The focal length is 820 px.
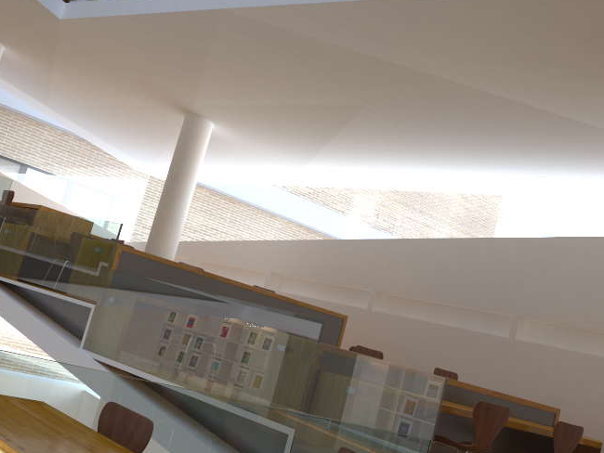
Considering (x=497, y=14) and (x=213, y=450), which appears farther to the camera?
(x=497, y=14)

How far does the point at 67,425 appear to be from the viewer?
3.08 m

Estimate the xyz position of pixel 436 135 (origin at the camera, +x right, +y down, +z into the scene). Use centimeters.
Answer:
(149, -101, 912)

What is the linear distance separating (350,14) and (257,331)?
2.69 m

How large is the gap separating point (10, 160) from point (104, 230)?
7.27 meters

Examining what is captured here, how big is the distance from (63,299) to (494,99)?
4.59 meters

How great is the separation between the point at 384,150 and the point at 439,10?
165 inches

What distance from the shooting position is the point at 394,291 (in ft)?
34.3

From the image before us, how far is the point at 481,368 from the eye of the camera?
30.2 feet

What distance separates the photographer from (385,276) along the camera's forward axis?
10.7 m

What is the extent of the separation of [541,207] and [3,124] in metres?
9.46

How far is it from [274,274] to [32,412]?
9.27 meters

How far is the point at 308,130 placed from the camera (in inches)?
412

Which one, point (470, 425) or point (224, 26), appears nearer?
point (470, 425)

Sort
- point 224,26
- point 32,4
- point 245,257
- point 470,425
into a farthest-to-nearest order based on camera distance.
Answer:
point 245,257, point 32,4, point 224,26, point 470,425

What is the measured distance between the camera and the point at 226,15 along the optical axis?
7.76 meters

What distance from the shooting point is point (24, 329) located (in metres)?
8.42

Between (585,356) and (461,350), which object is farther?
(461,350)

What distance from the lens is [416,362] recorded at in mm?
9878

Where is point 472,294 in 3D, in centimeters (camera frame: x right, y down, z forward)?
(197, 79, 956)

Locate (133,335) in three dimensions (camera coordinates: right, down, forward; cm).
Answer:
(-147, 95, 721)

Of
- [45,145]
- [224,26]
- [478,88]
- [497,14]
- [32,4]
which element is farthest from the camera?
[45,145]

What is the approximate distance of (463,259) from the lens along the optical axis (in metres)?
9.81
